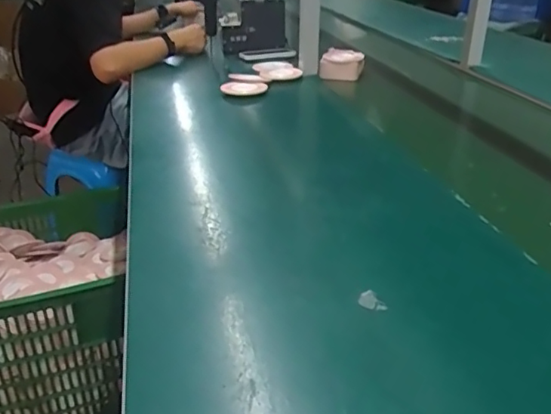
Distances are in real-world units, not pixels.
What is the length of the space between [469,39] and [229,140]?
65.9 centimetres

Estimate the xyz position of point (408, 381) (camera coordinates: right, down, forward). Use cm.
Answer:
(11.1, 14.5, 45.4)

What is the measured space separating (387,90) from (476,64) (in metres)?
0.235

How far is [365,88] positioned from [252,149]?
0.362 m

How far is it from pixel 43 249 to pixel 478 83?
1239 millimetres

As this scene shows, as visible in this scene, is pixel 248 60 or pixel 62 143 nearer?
pixel 248 60

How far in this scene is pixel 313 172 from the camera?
1.472 m

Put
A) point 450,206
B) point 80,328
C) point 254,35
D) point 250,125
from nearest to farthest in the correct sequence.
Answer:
point 450,206 → point 80,328 → point 250,125 → point 254,35

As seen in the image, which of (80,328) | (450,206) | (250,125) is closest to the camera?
(450,206)

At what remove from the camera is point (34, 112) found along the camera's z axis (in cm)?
161.6

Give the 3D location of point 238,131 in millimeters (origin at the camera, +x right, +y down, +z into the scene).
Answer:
(-93, -190, 1379)

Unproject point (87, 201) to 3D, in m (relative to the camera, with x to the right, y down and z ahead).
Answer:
(-0.550, -0.017, 1.594)

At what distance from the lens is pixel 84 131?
159.7 cm

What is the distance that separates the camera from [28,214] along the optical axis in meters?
1.486

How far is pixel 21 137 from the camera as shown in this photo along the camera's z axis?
1637mm

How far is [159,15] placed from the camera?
6.166ft

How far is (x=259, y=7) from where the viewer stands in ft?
4.979

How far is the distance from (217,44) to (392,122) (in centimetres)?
55.0

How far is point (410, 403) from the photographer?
0.434 meters

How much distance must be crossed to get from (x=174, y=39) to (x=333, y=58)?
1.453ft

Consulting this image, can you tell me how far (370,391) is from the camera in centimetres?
44.2

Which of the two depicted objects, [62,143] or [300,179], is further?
[62,143]

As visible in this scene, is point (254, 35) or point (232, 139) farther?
point (254, 35)
